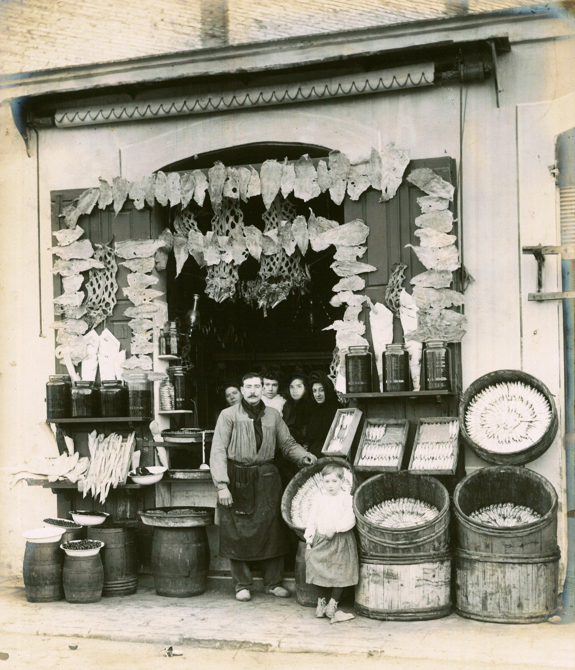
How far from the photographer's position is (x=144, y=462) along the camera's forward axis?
26.8 ft

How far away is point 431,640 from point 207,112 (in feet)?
17.0

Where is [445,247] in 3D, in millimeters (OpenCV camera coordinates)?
(1384, -763, 7406)

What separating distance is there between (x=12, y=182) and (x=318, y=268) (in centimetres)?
391

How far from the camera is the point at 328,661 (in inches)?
222

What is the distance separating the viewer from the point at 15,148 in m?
8.73

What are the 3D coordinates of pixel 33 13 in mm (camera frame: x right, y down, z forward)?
(-2745, -3481, 9164)

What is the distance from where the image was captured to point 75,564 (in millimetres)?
7293

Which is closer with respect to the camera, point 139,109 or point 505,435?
point 505,435

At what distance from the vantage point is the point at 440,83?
757 centimetres

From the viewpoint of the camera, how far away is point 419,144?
763 cm

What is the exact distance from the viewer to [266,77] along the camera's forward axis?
7910 millimetres

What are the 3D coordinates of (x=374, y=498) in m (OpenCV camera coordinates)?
(0.73, 1.37, 7.11)

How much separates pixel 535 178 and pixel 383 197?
52.0 inches

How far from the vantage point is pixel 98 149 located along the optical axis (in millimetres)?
8531

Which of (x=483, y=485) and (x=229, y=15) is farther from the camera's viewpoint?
(x=229, y=15)

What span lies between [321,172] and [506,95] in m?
1.75

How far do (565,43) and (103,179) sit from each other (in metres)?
4.47

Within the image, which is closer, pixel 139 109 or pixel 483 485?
pixel 483 485

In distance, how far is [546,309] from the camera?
719 cm

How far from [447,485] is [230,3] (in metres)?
5.20
